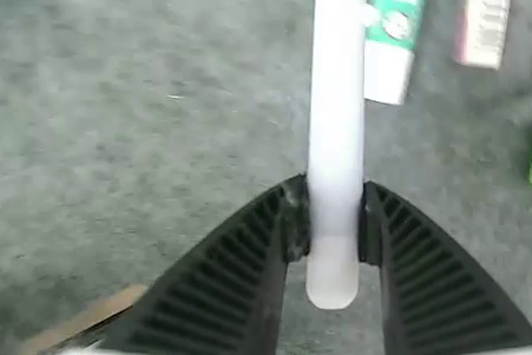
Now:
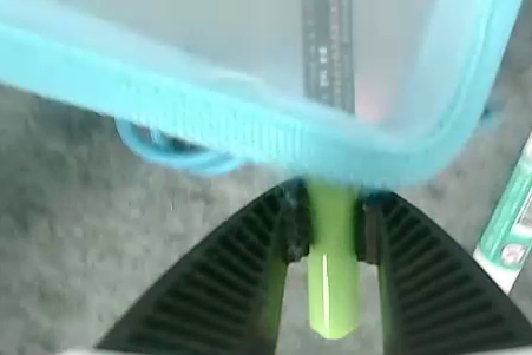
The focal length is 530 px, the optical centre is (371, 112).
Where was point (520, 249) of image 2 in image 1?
[407, 21]
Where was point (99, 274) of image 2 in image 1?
out of view
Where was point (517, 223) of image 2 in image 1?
out of view
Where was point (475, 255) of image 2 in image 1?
[363, 50]
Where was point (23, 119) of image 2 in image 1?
out of view
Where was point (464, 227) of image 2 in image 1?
hidden
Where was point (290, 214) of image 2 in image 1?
on the gripper
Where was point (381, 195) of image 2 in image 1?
on the gripper
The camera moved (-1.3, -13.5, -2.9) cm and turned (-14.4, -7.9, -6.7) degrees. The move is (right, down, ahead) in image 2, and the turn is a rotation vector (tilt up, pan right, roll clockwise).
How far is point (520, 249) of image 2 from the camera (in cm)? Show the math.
Match in image 1: (407, 21)
Lens distortion: small
Corrected for the turn = (407, 21) rotated by (14.4, 7.9, 6.7) degrees = (508, -119)
Parallax in y = -119 - 249 = -368 px
Pixels from centre = -119 - 112 = -231 px
Depth = (focal length × move down - pixels from centre × move ahead) / parallax = (530 × (-13.5) - (-231) × (-2.9)) / (-368) = (-7155 - 669.9) / (-368) = -7824.9 / (-368) = 21.3 cm
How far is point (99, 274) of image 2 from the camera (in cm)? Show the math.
Match in image 1: out of view, so can't triangulate
Depth ≈ 23.9 cm
